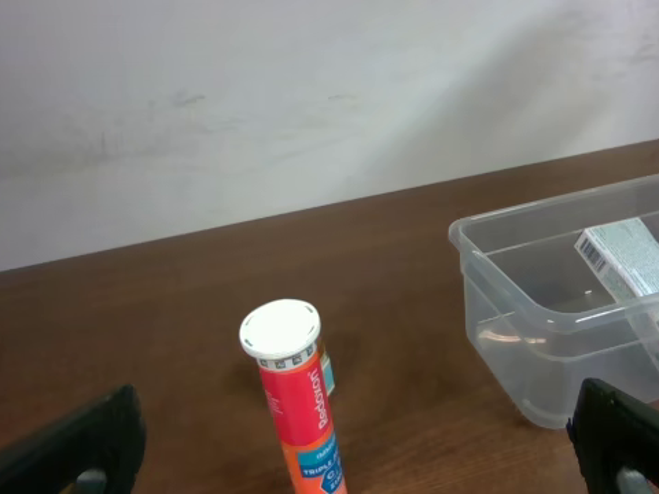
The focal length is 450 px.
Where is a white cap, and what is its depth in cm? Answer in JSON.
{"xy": [280, 328], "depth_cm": 18.3}
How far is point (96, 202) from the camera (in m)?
0.56
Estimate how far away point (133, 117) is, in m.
0.53
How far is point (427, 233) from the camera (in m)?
0.53
